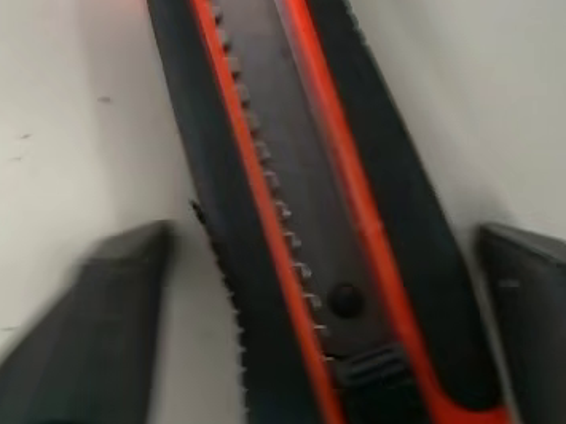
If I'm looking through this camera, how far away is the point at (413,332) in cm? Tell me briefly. The point at (413,332) is at a depth of 9 centimeters.
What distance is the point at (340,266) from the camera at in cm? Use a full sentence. As far as I can tell, the point at (340,266) is 9 centimeters from the camera.
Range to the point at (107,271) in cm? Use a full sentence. From where the picture was taken, the point at (107,271) is about 9 centimeters away.
